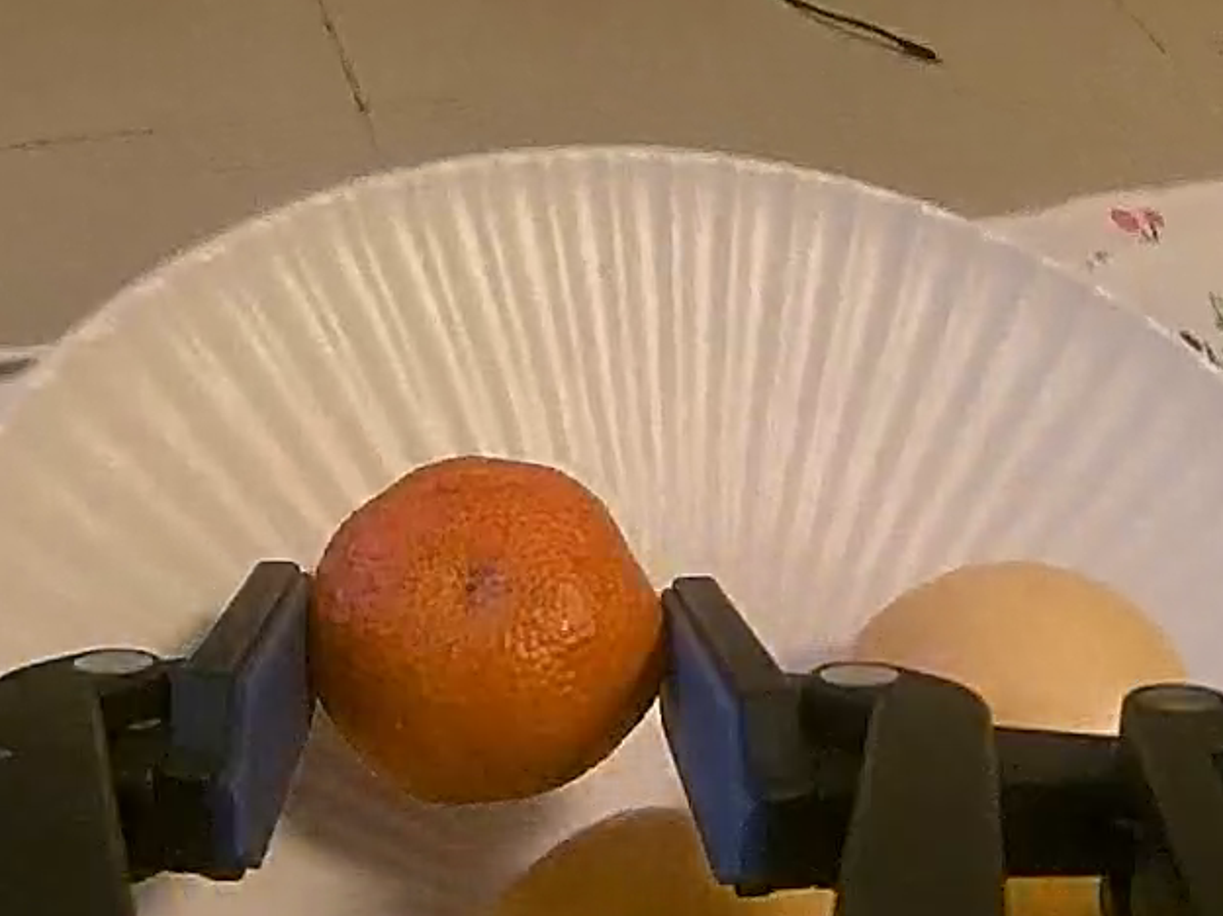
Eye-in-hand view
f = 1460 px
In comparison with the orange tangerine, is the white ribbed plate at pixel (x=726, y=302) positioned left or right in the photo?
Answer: right
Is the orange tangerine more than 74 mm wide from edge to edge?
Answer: Nope
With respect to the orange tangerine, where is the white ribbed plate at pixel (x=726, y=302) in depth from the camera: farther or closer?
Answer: farther
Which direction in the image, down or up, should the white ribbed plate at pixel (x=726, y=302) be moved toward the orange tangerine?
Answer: down
